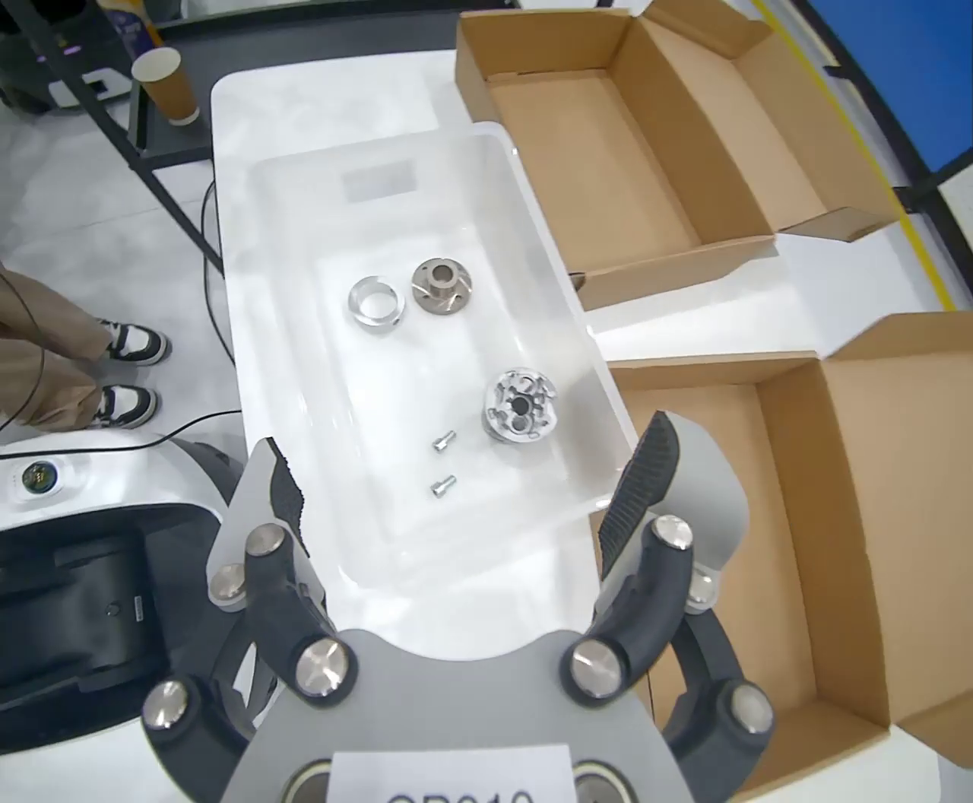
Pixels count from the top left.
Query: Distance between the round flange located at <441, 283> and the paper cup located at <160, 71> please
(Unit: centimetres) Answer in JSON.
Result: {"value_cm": 64.7}
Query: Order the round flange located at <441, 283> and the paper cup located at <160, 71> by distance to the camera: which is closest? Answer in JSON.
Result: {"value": "round flange"}
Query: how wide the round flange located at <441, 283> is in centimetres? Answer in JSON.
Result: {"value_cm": 5.5}
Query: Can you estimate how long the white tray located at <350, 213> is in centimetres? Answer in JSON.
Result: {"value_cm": 34.2}
